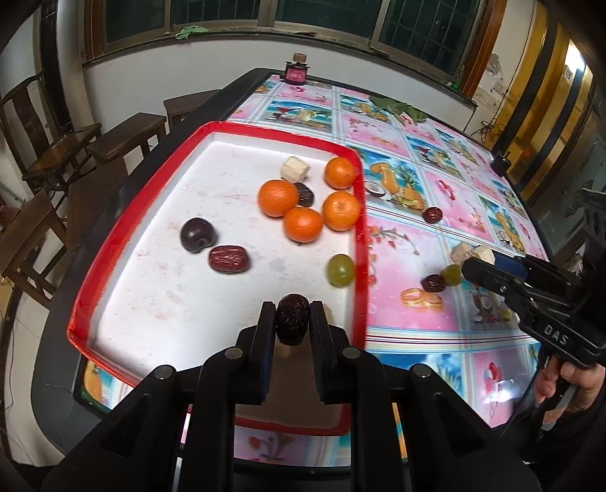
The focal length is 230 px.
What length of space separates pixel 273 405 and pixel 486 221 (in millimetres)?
420

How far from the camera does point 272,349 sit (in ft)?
0.289

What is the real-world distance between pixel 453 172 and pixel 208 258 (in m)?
0.463

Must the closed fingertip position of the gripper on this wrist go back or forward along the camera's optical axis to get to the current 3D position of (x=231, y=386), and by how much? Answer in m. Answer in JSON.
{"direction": "back", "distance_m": 0.065}

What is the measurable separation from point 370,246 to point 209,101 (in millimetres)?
403

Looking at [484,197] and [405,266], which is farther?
[484,197]

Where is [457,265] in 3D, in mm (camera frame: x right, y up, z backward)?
(178, -18, -205)

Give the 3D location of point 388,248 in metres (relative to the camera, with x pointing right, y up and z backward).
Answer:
(0.098, 0.000, -0.225)

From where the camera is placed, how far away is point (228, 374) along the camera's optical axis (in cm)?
6.6

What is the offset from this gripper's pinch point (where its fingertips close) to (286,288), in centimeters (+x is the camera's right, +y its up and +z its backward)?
(-0.4, 0.4, -4.9)

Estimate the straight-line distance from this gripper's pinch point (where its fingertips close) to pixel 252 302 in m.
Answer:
0.048

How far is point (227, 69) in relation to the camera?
40.04 inches

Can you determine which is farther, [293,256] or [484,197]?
[484,197]

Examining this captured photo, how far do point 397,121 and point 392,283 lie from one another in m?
0.464

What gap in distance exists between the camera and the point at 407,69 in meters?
0.910

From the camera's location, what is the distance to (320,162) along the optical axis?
283mm

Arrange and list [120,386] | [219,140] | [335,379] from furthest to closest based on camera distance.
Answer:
[219,140]
[120,386]
[335,379]

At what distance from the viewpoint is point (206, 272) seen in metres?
0.176

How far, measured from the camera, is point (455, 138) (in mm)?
517

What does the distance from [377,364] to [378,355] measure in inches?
4.25

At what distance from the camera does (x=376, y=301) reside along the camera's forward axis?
0.619 ft

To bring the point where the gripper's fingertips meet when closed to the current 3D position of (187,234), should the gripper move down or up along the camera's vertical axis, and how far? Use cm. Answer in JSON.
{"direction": "up", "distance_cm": 4.6}

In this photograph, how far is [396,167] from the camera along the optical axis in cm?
32.2

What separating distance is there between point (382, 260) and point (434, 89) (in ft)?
4.742

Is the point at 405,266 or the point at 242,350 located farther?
the point at 405,266

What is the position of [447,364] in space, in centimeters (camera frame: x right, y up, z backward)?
(14.1, -10.5, -15.8)

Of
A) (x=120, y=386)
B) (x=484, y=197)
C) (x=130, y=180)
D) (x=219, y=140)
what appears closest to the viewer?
(x=120, y=386)
